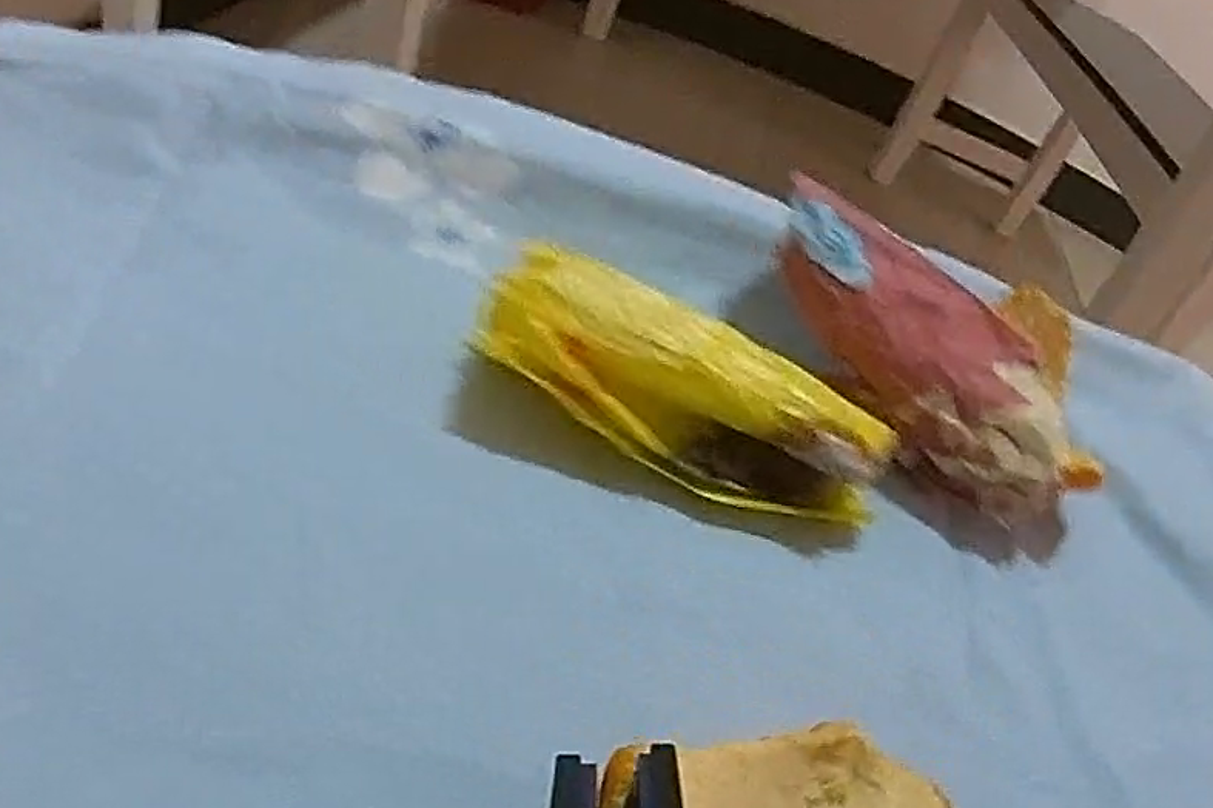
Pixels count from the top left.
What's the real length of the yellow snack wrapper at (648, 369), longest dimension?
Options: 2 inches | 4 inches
4 inches
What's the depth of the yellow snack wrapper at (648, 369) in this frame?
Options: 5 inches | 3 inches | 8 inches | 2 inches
8 inches
